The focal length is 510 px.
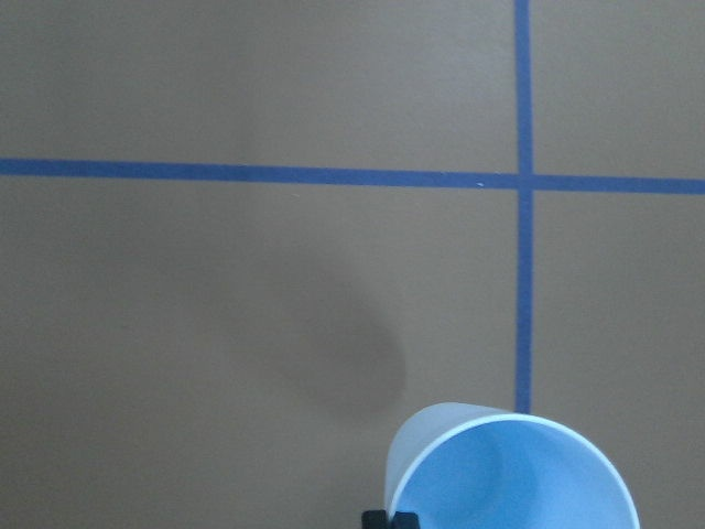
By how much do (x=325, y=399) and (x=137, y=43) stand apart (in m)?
0.236

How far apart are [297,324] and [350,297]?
35mm

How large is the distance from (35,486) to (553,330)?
31.1 cm

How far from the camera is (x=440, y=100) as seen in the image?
315 mm

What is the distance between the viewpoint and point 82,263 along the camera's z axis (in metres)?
0.289

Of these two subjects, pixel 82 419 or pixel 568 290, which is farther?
pixel 568 290

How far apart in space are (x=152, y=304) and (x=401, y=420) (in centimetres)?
16.0

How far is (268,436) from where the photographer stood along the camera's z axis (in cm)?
29.5

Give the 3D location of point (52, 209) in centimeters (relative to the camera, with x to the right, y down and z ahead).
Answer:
(-17.0, -3.2, 28.8)

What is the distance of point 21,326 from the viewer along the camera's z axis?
0.283 m

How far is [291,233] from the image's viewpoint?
302 millimetres

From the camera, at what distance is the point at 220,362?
29.5 cm

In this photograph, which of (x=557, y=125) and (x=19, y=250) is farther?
(x=557, y=125)

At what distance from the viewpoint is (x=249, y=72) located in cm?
30.5

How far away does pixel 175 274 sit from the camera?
29.5 cm

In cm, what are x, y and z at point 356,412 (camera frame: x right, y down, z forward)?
(0.2, 8.6, 30.0)

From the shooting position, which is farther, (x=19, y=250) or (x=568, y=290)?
(x=568, y=290)

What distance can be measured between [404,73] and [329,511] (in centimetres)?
26.5

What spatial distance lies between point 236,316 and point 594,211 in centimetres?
22.9

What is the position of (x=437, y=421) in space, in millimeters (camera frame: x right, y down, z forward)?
(36, 66, 217)

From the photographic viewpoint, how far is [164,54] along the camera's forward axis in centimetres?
30.0
